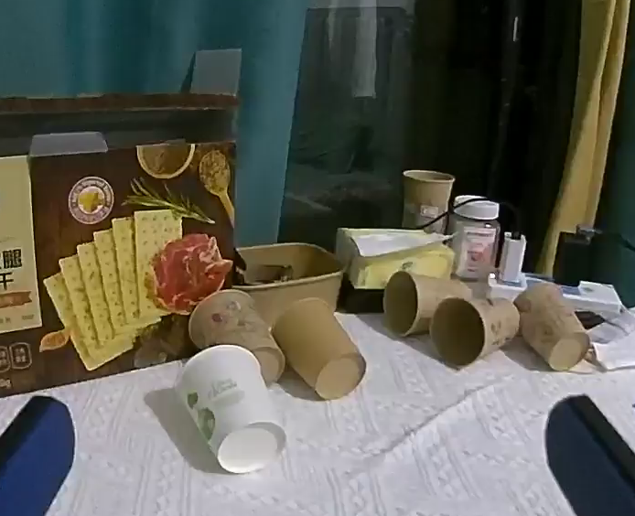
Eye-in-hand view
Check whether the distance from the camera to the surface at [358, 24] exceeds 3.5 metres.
Nope
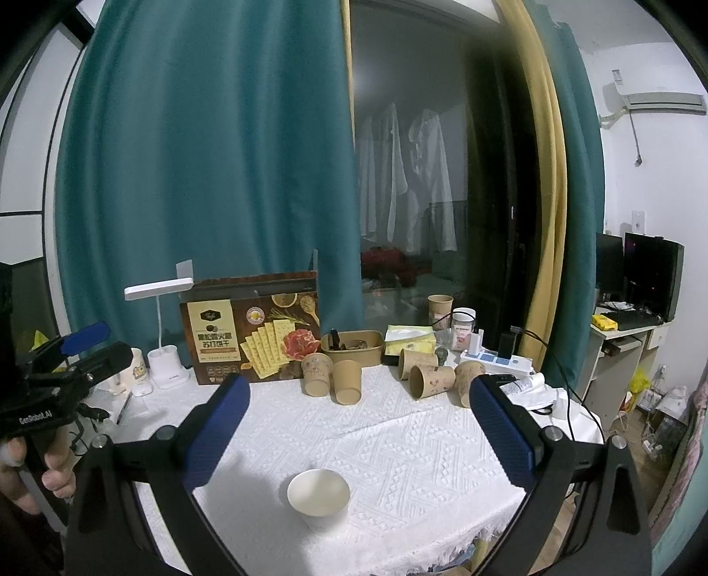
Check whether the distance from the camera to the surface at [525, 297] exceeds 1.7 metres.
Nope
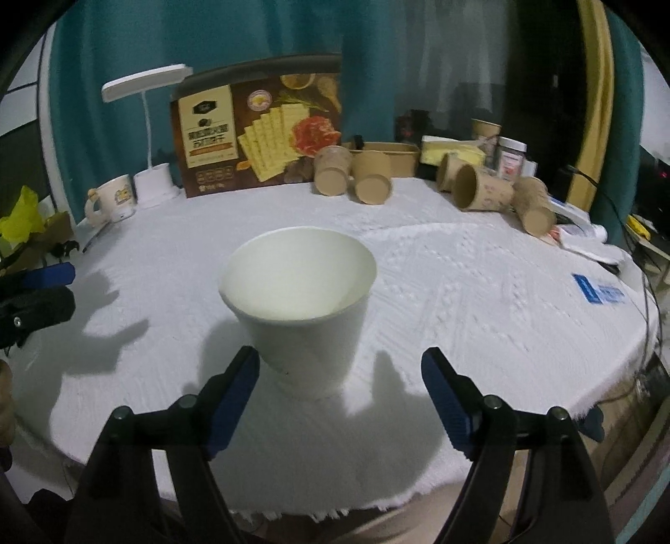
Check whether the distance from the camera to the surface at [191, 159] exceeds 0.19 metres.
Yep
